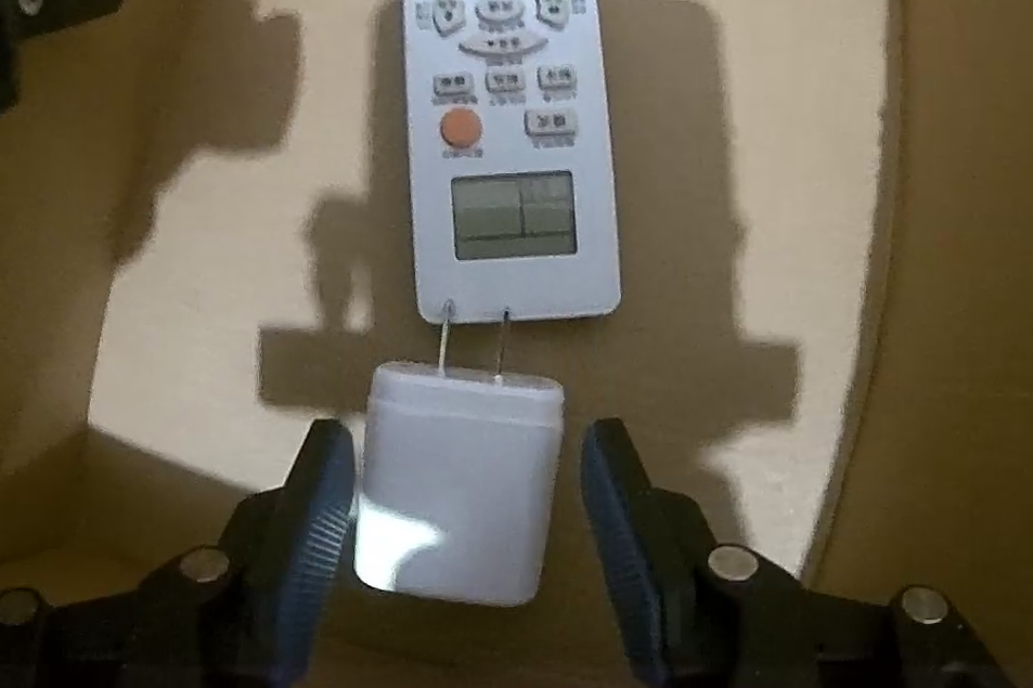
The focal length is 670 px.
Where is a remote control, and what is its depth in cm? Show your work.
Position in the image: (503, 43)
Opposite edges: (405, 77), (601, 67)
Size in the image = sqrt((601 - 405)^2 + (77 - 67)^2) = 196 px
Physical size: about 4.6 cm
Depth = focal length * physical size / size in the image = 670 * 4.6 / 196 = 15.7 cm
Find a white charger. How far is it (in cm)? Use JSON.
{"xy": [461, 450], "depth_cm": 13.3}
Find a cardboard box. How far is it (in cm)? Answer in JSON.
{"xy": [913, 98], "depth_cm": 15.1}
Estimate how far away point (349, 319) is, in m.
0.167
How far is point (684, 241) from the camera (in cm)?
16.1
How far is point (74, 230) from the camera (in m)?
0.149
